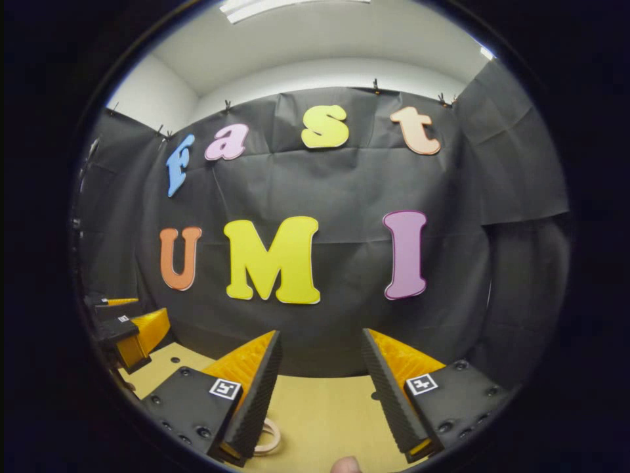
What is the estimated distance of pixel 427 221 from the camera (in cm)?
66.3

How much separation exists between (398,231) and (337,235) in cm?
19.9

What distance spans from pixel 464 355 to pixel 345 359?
51.7 cm

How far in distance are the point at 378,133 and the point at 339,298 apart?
2.303 feet

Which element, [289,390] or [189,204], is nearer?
[289,390]

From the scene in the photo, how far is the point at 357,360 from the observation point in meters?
0.67

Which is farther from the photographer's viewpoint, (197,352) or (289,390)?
(197,352)

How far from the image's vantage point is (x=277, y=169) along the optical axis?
755mm

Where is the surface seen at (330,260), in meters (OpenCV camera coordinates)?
(0.051, 0.086, 0.693)

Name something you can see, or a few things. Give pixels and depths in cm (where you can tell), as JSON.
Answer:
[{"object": "pale wooden tabletop", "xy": [319, 408], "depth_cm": 47.6}, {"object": "handle", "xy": [268, 437]}]

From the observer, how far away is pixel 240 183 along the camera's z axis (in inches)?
30.42

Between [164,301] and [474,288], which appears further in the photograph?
[164,301]

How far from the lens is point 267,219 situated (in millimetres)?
744

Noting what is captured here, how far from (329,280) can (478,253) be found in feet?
1.88

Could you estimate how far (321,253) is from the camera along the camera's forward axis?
0.70 m

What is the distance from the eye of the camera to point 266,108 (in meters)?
0.80

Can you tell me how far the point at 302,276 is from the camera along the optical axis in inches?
27.71

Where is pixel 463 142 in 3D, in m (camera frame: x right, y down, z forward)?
(0.625, -0.474, 0.678)
